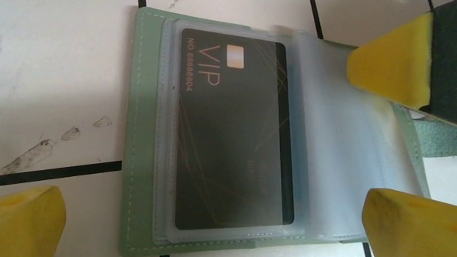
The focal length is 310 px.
### How far does the arm still need to advance before the fingertips are even with the sage-green card holder at pixel 140,136? (Unit: centimetres) Digits only.
3.7

### My fingers vs the sage-green card holder at pixel 140,136: how far apart, left to right? (Unit: centimetres)
left 3.1

